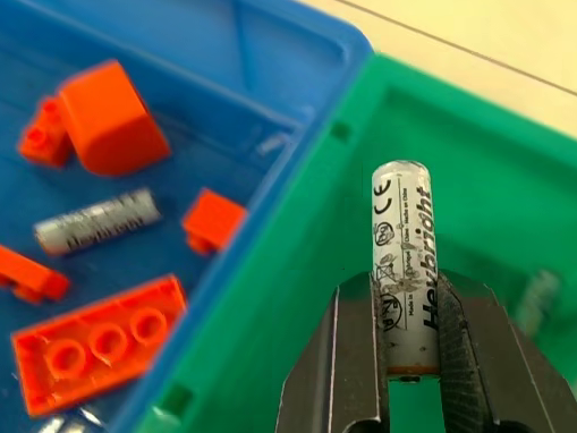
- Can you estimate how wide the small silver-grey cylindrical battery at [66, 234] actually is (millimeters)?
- 15 millimeters
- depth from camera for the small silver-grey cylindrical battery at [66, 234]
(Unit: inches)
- 7.0 inches
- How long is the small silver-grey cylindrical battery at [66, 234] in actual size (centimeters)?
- 4.6 centimeters
